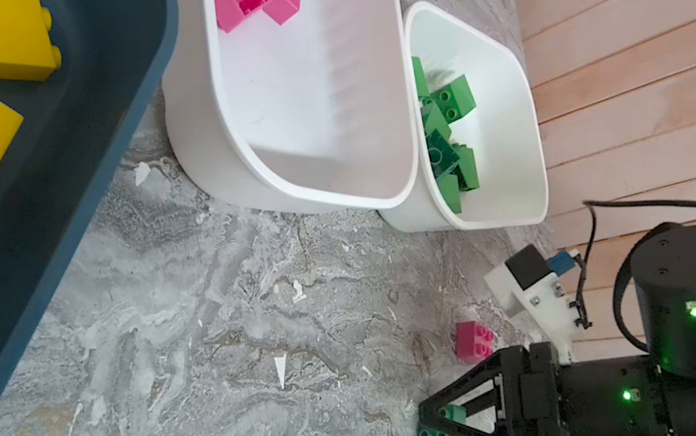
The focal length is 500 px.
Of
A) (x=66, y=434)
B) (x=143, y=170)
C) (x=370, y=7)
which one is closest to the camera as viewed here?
(x=66, y=434)

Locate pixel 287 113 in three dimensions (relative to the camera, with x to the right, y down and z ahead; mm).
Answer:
(-42, -64, 356)

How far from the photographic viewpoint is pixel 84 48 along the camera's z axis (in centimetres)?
24.6

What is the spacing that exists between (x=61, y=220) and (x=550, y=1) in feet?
2.68

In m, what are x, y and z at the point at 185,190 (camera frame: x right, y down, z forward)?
(-0.091, -0.012, 0.284)

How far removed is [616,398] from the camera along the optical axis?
0.30m

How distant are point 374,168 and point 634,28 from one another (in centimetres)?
58.3

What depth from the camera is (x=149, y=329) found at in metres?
0.25

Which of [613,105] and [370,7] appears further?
[613,105]

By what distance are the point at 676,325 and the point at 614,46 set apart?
0.60 meters

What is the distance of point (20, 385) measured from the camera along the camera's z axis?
0.20 meters

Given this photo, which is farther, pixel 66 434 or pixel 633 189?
pixel 633 189

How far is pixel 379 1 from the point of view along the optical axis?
0.37 metres

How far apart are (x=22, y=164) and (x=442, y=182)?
30.4 centimetres

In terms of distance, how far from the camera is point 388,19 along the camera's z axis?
36.8 centimetres

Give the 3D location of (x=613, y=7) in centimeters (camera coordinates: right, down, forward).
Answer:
(37.7, -27.3, 76.3)

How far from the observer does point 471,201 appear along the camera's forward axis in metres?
0.53

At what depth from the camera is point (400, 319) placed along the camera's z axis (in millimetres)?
409

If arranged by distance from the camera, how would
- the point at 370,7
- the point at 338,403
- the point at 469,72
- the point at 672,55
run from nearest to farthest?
the point at 338,403, the point at 370,7, the point at 469,72, the point at 672,55

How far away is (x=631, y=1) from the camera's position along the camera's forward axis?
2.454 feet

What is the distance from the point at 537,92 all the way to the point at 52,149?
75.4 centimetres

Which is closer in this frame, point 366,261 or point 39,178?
point 39,178

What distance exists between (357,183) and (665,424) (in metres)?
0.24
